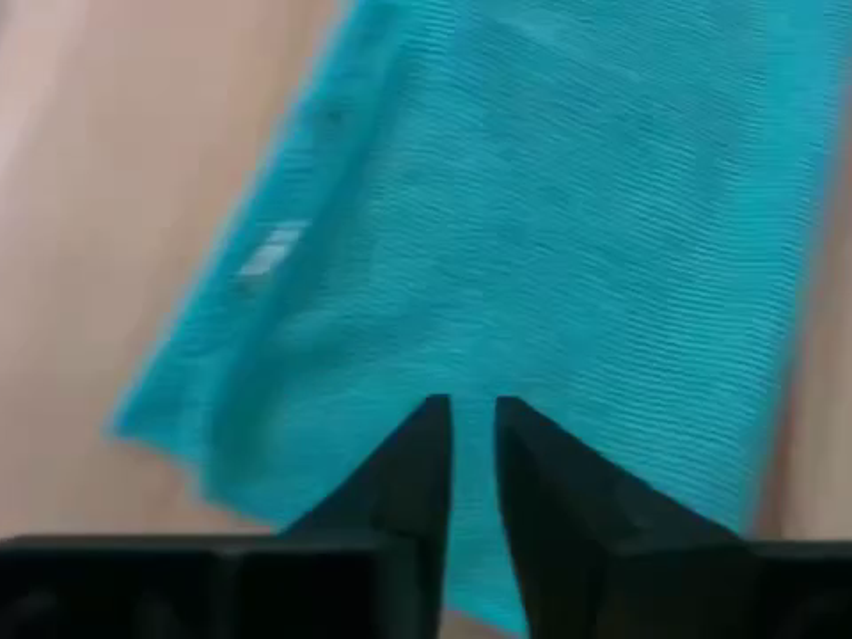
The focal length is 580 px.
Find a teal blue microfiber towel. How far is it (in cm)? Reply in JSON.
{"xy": [526, 222], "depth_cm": 15.7}
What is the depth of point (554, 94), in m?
0.166
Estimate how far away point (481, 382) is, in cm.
14.7
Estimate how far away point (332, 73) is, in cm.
16.0
